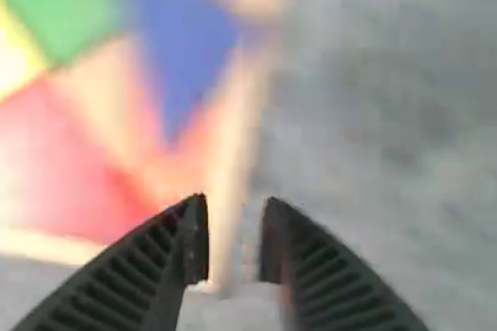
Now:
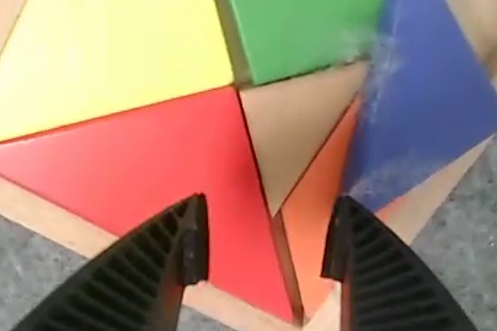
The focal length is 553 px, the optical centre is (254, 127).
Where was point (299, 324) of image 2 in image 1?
hidden
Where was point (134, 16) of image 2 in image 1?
out of view
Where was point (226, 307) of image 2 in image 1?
hidden
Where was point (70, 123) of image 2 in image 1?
out of view
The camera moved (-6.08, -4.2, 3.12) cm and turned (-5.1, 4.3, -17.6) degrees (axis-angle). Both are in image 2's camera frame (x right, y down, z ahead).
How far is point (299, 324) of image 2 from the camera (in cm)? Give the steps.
In image 1: hidden, so can't triangulate
Estimated depth: about 15.2 cm
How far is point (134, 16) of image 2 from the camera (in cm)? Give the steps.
In image 1: out of view, so can't triangulate
Estimated depth: about 12.4 cm
